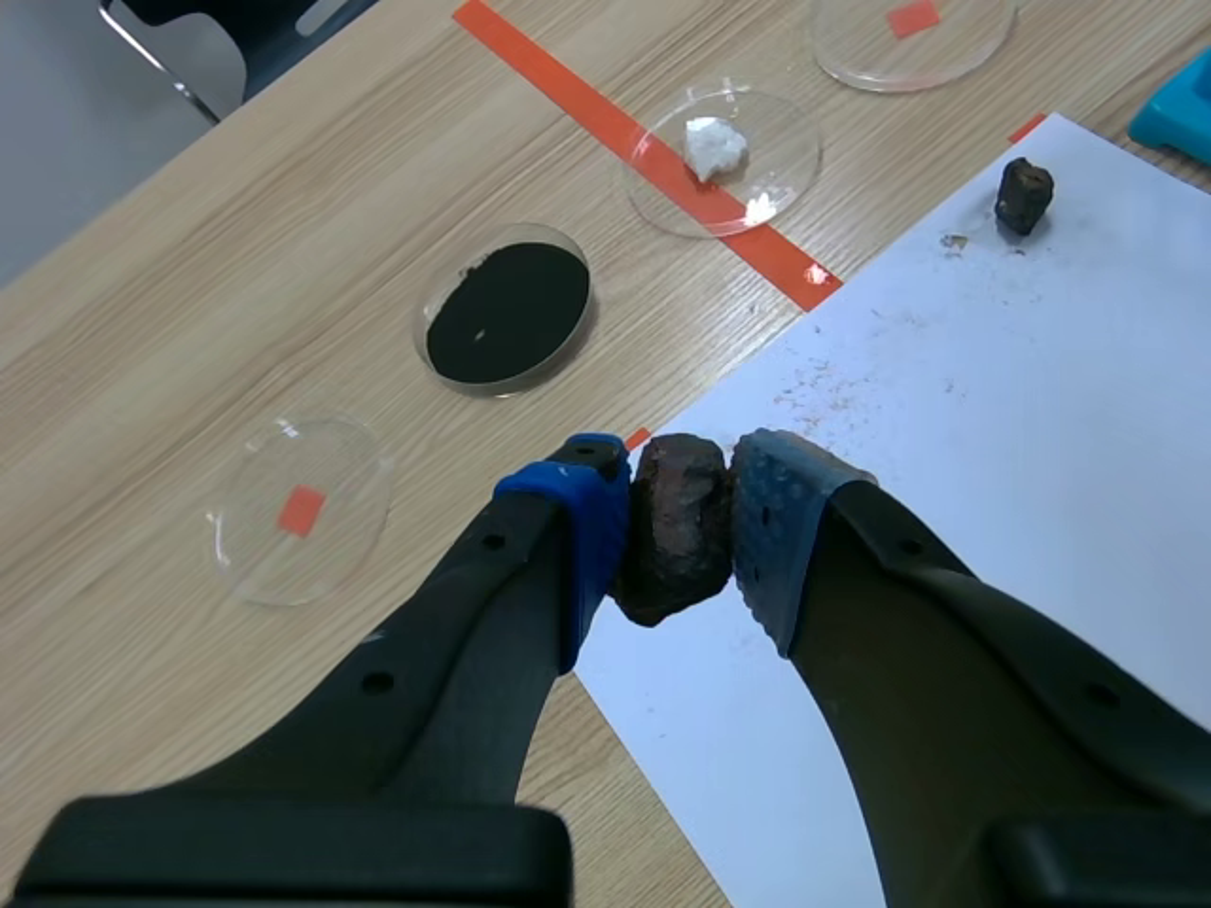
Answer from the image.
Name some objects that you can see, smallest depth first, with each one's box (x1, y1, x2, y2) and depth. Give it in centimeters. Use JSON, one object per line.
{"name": "blue plastic object", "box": [732, 429, 872, 658], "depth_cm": 11.7}
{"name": "blue plastic object", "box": [494, 433, 630, 673], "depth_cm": 12.2}
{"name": "white paper sheet", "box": [577, 115, 1211, 908], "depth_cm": 26.6}
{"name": "orange tape strip", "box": [454, 0, 840, 312], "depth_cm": 32.5}
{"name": "orange tape strip", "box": [278, 484, 325, 537], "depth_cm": 33.8}
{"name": "clear petri dish", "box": [212, 416, 392, 605], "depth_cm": 33.8}
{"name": "white cotton ball", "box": [685, 117, 747, 183], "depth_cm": 34.3}
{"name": "clear petri dish", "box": [619, 79, 821, 238], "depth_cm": 34.9}
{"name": "black powder", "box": [426, 242, 590, 384], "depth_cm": 34.9}
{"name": "clear petri dish", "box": [412, 223, 596, 397], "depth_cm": 35.0}

